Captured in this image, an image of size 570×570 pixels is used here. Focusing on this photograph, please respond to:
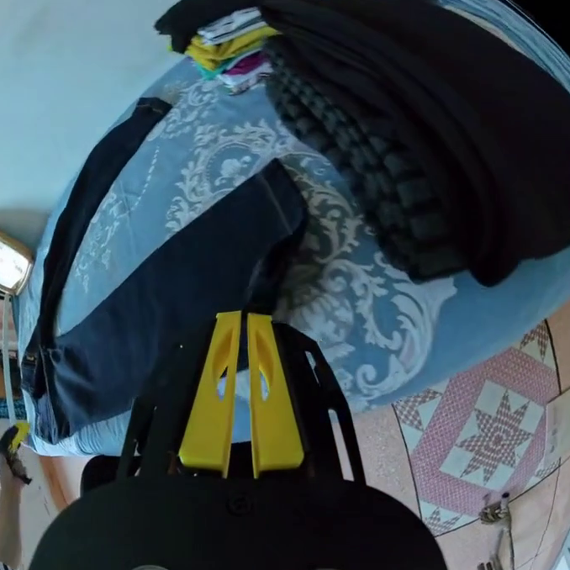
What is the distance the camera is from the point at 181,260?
329mm

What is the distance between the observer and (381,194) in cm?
19.0

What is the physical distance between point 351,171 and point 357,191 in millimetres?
20

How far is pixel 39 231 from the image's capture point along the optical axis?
29.77 inches

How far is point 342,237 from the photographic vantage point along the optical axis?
258 millimetres

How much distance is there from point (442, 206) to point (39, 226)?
142.6 centimetres

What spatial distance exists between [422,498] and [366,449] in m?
0.303

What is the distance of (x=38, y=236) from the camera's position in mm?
755

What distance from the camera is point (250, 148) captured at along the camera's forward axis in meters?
0.337

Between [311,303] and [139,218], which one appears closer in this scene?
[311,303]

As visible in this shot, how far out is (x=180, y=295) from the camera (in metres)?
0.316

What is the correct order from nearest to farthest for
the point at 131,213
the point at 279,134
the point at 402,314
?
the point at 402,314
the point at 279,134
the point at 131,213

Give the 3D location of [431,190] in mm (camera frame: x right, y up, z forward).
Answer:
(113, 75, 162)

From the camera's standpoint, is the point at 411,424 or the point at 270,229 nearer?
the point at 270,229

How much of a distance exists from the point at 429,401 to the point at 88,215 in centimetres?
117.9

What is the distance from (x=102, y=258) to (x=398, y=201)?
0.575 meters

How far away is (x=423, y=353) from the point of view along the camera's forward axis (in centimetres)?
20.7

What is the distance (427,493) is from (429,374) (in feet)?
2.573

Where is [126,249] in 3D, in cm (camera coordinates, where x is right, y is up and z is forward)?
(-31.4, 8.3, 41.2)

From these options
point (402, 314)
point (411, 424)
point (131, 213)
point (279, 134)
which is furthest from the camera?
point (411, 424)

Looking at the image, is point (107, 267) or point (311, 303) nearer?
point (311, 303)

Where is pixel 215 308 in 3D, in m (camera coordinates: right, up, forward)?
(-0.087, -0.028, 0.288)

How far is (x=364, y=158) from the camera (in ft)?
0.642
